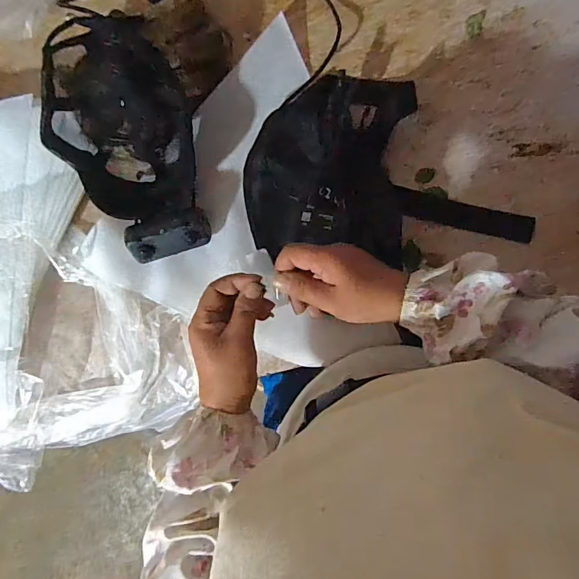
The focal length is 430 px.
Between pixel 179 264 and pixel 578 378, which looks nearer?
pixel 578 378

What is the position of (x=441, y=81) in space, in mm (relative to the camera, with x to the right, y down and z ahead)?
(191, -262, 540)

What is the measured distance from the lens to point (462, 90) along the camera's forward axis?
0.538 m

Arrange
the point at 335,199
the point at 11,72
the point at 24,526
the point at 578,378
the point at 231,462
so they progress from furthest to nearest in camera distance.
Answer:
1. the point at 24,526
2. the point at 11,72
3. the point at 335,199
4. the point at 231,462
5. the point at 578,378

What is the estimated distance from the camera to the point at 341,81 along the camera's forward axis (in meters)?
0.505

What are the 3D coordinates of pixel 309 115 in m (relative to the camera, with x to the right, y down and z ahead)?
(0.024, -0.210, 0.517)

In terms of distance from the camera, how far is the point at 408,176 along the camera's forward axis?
0.547 meters

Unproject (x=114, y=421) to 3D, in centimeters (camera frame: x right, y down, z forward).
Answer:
(-23.5, 17.8, 57.7)

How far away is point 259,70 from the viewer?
55.7 centimetres

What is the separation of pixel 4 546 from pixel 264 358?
1.574 m

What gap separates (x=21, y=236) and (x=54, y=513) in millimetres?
1405

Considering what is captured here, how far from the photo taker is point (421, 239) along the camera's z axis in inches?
21.23

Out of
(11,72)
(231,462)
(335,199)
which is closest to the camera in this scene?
(231,462)

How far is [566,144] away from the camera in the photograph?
1.744 feet

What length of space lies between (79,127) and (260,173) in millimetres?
252

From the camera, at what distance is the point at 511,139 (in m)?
0.537

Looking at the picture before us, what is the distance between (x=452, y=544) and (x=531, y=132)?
504 mm

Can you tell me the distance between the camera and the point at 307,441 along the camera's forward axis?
0.321 meters

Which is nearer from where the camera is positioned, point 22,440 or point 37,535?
point 22,440

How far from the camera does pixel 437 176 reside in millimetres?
543

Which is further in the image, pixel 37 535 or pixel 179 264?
pixel 37 535

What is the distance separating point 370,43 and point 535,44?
0.203 meters

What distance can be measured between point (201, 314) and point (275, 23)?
39.5 centimetres
